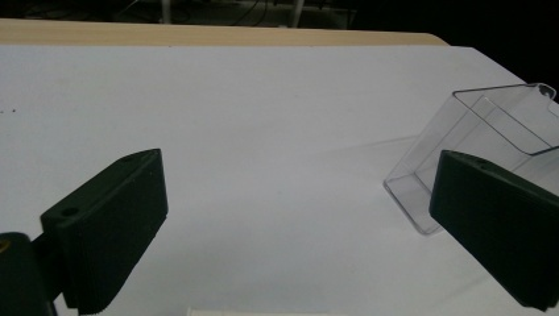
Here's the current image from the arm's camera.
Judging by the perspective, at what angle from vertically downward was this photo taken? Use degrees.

43

